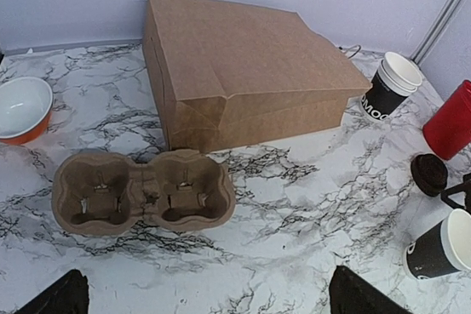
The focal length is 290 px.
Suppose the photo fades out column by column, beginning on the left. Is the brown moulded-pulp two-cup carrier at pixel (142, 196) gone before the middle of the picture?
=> Yes
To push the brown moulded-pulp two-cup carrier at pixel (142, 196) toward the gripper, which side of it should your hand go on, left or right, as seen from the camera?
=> Left
